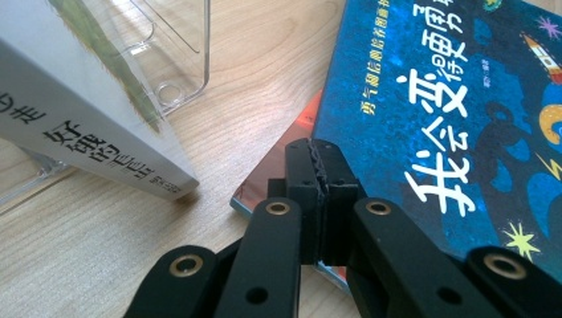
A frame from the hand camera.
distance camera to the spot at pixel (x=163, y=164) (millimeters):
92
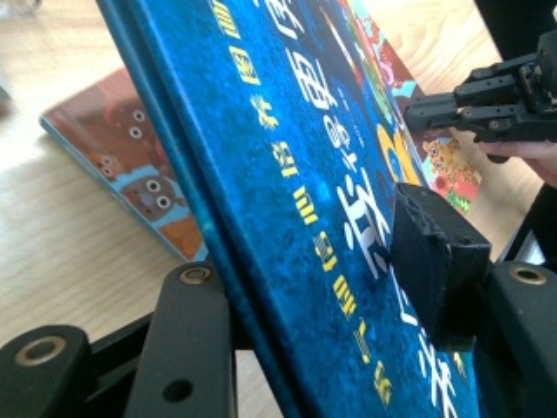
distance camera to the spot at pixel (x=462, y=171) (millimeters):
355
